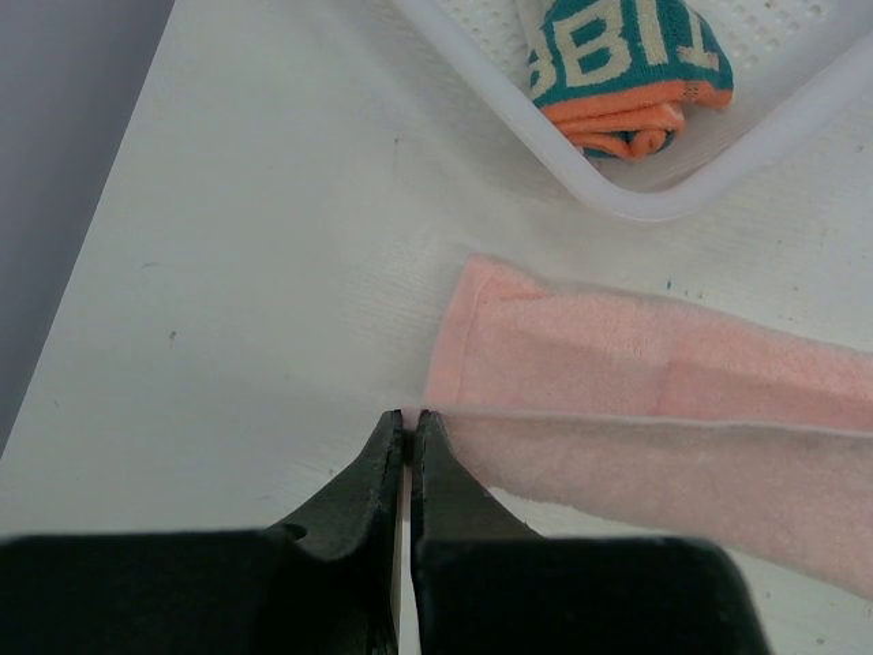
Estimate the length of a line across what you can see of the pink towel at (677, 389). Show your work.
Physical size ≈ 12.0 cm
Endpoints: (638, 523), (701, 309)
Size in pixels = √((701 − 638)² + (523 − 309)²) = 223 px
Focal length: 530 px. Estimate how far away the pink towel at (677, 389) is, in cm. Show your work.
Distance from the camera = focal length × physical size ÷ size in pixels = 530 × 12.0 ÷ 223 = 28.5 cm
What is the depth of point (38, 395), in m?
0.333
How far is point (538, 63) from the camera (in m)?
0.282
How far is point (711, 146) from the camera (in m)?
0.307
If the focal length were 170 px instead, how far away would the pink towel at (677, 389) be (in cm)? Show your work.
Distance from the camera = focal length × physical size ÷ size in pixels = 170 × 12.0 ÷ 223 = 9.1 cm
